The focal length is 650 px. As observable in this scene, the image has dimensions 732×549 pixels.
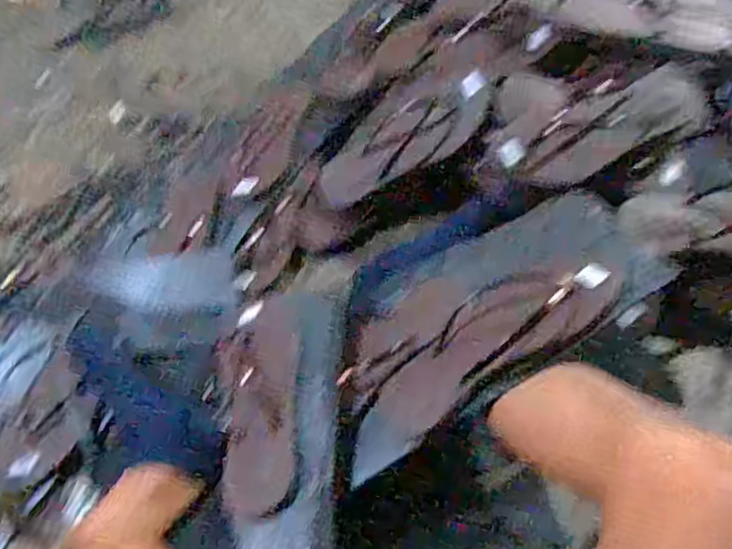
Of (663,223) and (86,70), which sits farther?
(86,70)

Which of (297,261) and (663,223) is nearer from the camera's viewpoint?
(663,223)

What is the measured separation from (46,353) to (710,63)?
82.3 cm

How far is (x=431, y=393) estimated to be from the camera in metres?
0.588

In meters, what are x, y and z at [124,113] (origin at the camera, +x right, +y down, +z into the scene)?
(-0.367, -0.245, 0.988)

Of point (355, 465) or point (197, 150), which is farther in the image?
point (197, 150)

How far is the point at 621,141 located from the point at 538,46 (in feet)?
0.495

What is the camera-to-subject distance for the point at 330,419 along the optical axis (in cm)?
60.6

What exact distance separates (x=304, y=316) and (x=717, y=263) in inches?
17.99

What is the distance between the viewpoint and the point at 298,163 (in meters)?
0.855

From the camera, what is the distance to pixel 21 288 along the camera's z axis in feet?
2.739

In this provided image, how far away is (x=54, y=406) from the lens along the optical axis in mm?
697

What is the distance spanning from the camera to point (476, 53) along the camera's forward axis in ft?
2.565

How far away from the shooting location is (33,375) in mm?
716

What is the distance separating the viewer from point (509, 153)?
72.5 centimetres

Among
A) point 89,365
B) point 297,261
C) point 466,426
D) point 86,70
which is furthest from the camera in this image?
point 86,70

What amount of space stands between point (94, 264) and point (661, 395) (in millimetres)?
681

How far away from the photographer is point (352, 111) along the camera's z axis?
0.908 meters

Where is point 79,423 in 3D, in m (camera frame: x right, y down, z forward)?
(-0.303, 0.158, 0.687)

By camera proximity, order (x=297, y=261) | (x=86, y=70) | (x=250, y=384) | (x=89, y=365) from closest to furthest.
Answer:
(x=250, y=384), (x=89, y=365), (x=297, y=261), (x=86, y=70)

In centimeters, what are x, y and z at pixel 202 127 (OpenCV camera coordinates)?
(-24.0, -21.5, 95.1)

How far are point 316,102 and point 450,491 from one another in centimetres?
58.8

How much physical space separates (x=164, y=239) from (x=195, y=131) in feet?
0.705
